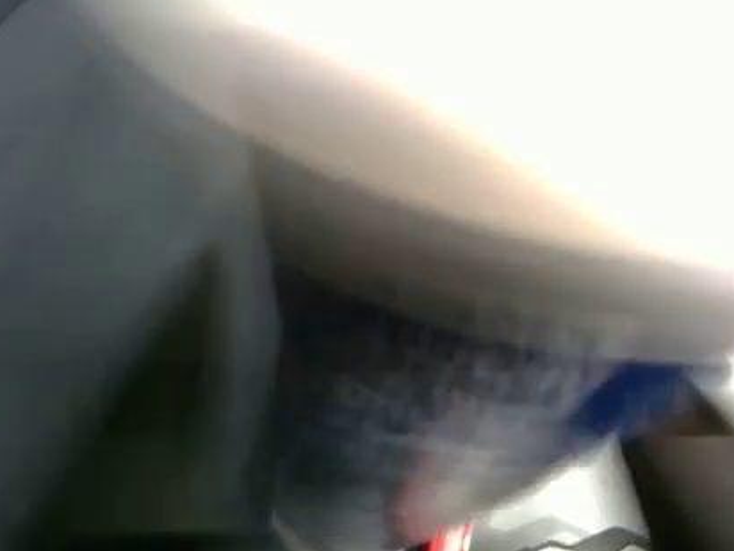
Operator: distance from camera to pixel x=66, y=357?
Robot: approximately 22.9 cm
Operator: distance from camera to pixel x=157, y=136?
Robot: approximately 29.9 cm
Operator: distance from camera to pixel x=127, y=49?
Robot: approximately 33.7 cm
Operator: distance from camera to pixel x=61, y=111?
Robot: approximately 30.5 cm
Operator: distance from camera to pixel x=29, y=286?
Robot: approximately 24.5 cm
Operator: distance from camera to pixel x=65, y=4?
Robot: approximately 35.7 cm
